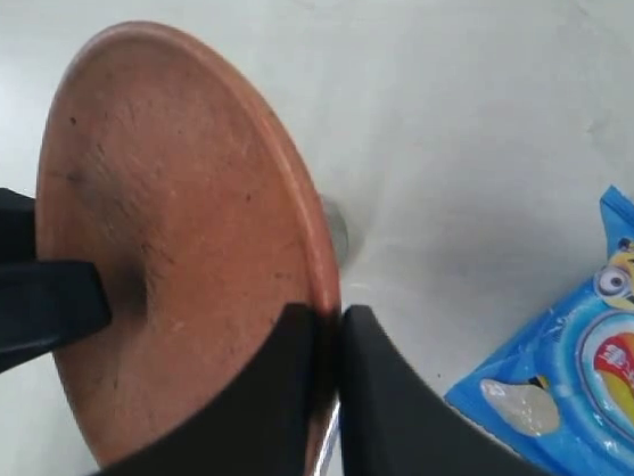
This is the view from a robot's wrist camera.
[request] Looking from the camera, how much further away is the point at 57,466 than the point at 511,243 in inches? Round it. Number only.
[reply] 8
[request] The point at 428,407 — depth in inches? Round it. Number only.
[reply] 3
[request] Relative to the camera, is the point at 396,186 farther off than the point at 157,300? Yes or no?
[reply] Yes.
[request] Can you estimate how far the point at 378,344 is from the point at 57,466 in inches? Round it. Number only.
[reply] 19
